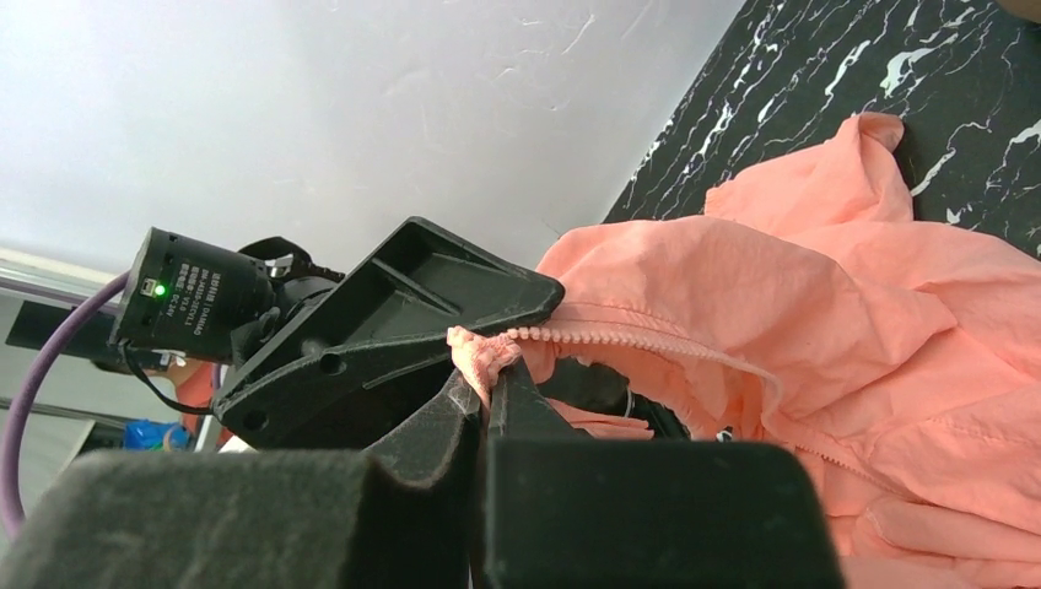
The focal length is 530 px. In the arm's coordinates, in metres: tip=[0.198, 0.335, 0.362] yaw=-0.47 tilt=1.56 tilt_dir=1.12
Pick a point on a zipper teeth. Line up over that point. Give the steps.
Zipper teeth: at (576, 336)
Where the gripper would land: (1002, 518)
Offset right in the picture ≈ 0.004 m
Offset up in the picture ≈ 0.016 m
Picture right, in the arm's axes = (cos(yaw), sin(yaw)) = (cos(-0.47), sin(-0.47)) = (0.892, -0.453)
Picture up, in the arm's axes = (-sin(yaw), cos(yaw)) = (0.453, 0.892)
Move = offset right × picture right + offset up × picture up = 0.004 × (0.892, -0.453) + 0.016 × (0.453, 0.892) = (0.011, 0.012) m
Target = tip + move = (0.198, 0.335) + (0.011, 0.012) = (0.209, 0.347) m
Distance to move = √(0.011² + 0.012²) = 0.016 m
Lined up already (within 0.02 m)? 0.016 < 0.02, so yes
